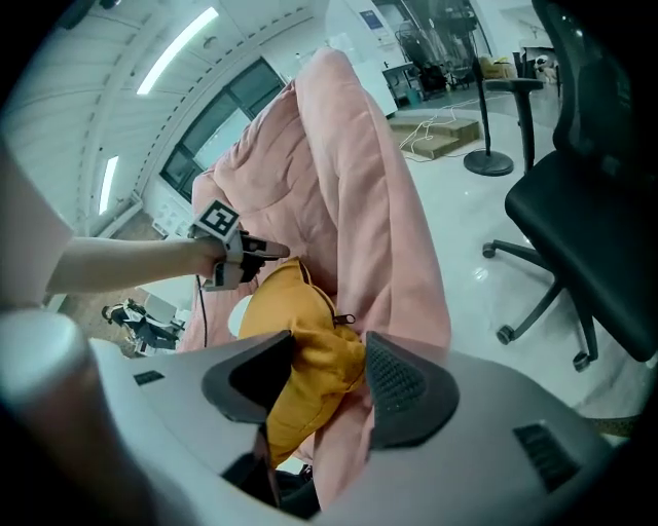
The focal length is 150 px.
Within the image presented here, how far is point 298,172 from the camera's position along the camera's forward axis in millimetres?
324

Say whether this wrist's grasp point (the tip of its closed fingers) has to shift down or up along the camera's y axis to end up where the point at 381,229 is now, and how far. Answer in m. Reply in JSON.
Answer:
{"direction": "up", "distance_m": 0.081}

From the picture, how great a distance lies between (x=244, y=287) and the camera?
0.451 metres

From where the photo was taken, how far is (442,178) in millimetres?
957

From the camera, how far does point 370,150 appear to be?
151 millimetres

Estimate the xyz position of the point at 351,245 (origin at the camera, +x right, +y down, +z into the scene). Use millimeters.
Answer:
(21, -16, 174)

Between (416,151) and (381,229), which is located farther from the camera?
(416,151)

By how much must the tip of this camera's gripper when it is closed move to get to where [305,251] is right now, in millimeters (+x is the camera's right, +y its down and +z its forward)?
(-62, -74, 300)

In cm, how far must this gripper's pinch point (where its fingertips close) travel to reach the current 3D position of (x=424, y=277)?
9.4

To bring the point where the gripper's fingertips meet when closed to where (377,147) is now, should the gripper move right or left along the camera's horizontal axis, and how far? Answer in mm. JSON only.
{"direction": "right", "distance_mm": 57}

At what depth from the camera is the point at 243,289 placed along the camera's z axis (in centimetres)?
44.7

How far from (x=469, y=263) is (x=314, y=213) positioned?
724 millimetres

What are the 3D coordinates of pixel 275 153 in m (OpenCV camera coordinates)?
(-0.134, -0.247, 0.313)

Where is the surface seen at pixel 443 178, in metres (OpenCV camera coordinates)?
(0.839, -0.609, 0.951)

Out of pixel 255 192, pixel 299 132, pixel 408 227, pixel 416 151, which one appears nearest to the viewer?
pixel 408 227

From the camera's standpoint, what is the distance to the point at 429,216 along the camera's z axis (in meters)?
0.854

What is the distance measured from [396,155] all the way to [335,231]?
0.683ft

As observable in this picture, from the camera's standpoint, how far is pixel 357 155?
16.2 cm

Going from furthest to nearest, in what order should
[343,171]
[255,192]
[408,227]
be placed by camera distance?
[255,192]
[343,171]
[408,227]

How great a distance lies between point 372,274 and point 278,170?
340 mm

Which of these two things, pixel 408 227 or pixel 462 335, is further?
pixel 462 335

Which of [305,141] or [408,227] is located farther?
[305,141]

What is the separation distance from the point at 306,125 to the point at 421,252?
1.013 feet

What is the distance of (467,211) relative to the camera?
716 millimetres

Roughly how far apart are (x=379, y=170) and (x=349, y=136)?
0.233ft

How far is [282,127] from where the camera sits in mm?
279

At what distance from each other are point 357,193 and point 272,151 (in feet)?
0.940
